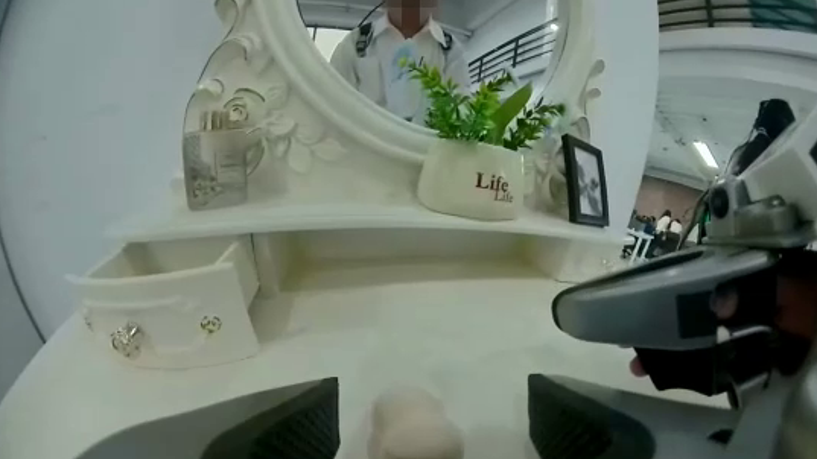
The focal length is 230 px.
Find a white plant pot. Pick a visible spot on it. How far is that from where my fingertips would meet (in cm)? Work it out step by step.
Where the fingertips would meet: at (455, 369), depth ≈ 11.0 cm
White plant pot: at (464, 178), depth ≈ 21.9 cm
Ahead = object depth − fingertip depth = 21.9 − 11.0 = 10.9 cm
Right of the fingertips ≈ 1.7 cm
Down from the fingertips ≈ -13.8 cm
Distance = √(ahead² + right² + down²) = √(10.9² + 1.7² + (-13.8)²) = 17.7 cm
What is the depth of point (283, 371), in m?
0.14
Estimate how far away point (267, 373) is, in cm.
13.3
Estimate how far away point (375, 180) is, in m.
0.29
